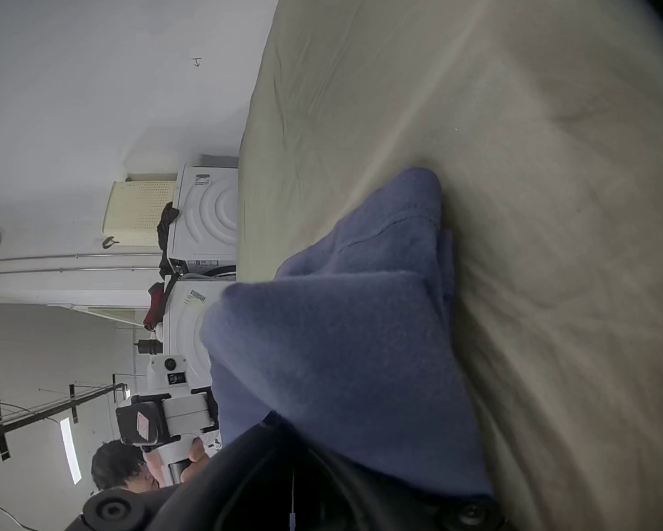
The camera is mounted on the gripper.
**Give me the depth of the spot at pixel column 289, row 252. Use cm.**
21.1

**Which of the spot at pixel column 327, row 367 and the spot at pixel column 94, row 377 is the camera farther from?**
spot at pixel column 94, row 377

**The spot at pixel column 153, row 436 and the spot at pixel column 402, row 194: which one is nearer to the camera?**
spot at pixel column 402, row 194

